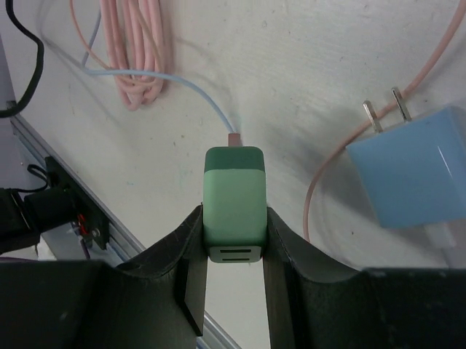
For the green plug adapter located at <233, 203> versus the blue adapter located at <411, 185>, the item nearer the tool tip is the green plug adapter.
